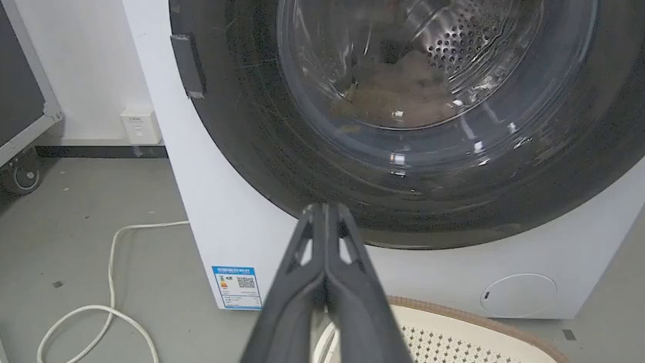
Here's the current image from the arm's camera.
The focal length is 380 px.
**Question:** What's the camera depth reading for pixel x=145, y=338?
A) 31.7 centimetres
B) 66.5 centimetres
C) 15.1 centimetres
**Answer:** B

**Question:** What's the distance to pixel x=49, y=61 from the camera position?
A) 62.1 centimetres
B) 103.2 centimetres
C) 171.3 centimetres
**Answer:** B

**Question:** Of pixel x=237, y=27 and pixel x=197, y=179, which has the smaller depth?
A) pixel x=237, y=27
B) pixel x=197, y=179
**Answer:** A

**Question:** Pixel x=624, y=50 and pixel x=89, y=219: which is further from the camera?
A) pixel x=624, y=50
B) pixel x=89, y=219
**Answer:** B

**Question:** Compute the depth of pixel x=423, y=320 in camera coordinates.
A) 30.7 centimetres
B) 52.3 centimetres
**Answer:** B

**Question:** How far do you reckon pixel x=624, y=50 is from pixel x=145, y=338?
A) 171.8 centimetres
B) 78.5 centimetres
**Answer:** B

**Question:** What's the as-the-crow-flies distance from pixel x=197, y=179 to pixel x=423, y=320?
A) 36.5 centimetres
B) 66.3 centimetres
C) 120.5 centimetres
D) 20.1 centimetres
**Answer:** A

